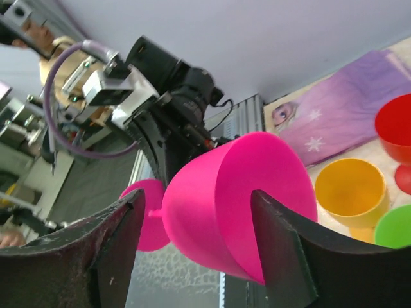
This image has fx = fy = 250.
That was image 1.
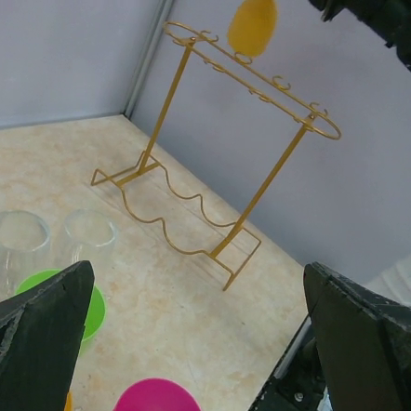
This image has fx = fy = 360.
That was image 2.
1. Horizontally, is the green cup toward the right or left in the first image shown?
Right.
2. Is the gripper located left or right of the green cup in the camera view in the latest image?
Right.
